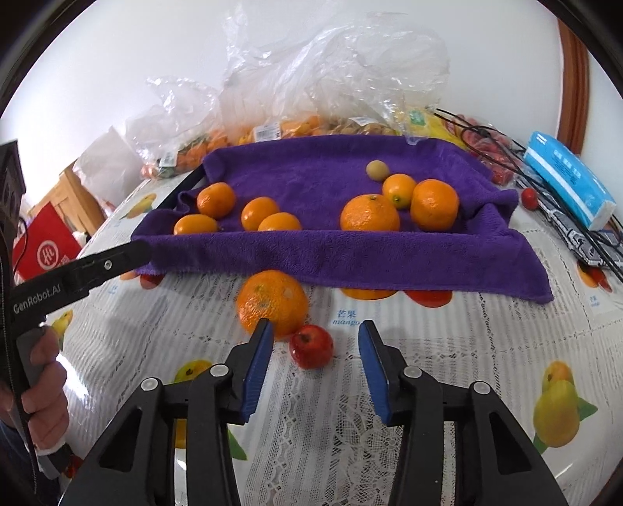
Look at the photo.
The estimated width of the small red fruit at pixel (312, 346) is 0.023 m.
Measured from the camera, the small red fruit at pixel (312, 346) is 0.118 m away.
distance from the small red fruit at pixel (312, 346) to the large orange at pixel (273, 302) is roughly 0.031 m
